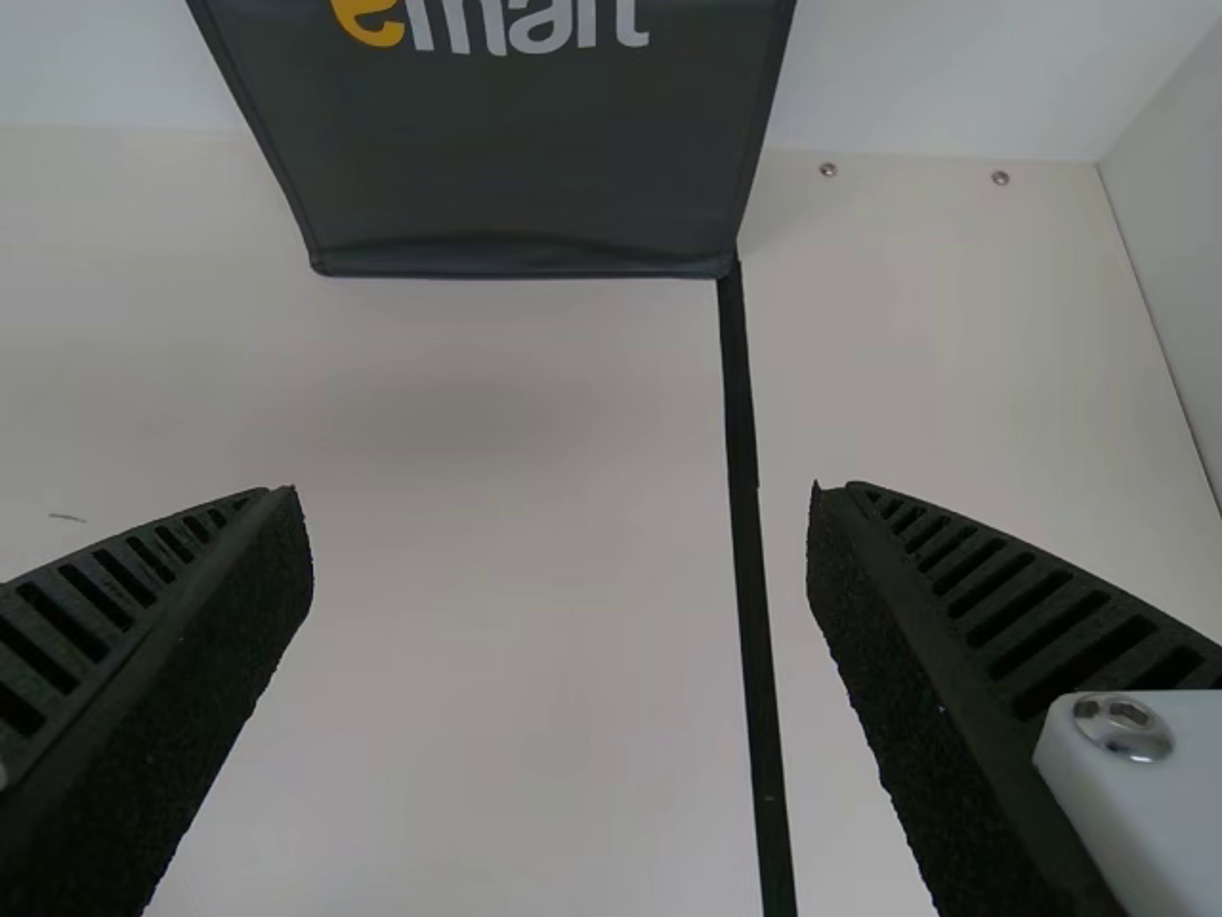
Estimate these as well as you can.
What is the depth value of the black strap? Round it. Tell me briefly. 17 inches from the camera.
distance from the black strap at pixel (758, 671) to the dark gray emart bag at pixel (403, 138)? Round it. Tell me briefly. Best guess: 14 inches.
